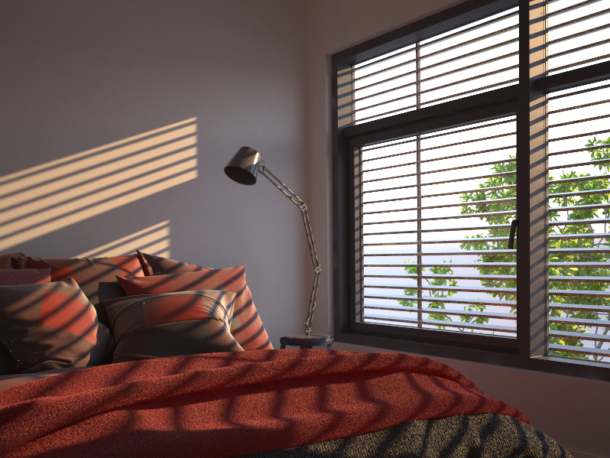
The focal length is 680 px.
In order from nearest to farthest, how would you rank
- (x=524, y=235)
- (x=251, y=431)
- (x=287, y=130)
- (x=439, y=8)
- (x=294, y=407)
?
(x=251, y=431)
(x=294, y=407)
(x=524, y=235)
(x=439, y=8)
(x=287, y=130)

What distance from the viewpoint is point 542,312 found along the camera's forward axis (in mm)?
3438

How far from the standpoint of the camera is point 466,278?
385 cm

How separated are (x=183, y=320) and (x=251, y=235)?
1.51 metres

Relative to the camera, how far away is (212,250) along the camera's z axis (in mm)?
4269

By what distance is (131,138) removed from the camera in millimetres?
3979

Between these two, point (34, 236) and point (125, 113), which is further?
point (125, 113)

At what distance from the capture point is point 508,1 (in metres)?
3.62

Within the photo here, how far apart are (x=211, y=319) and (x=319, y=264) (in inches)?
53.4

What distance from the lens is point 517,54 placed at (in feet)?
11.9

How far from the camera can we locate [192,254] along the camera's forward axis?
4.18 meters

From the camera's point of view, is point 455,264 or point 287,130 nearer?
point 455,264

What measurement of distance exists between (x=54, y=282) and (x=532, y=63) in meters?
2.56

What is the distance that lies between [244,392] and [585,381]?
1762 millimetres

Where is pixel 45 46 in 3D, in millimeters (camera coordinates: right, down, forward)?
(-1408, -988, 3711)

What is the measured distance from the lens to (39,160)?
3.66 meters

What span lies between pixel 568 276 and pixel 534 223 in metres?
0.31

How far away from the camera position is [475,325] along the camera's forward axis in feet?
12.4

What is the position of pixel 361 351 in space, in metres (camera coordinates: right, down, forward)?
(0.36, 0.78, 4.29)

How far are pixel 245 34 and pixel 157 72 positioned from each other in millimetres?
716

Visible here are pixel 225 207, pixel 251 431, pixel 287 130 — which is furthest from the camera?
pixel 287 130

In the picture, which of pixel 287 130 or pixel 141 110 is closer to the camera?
pixel 141 110

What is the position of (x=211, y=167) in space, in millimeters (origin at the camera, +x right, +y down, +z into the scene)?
(-592, -384, 4294)
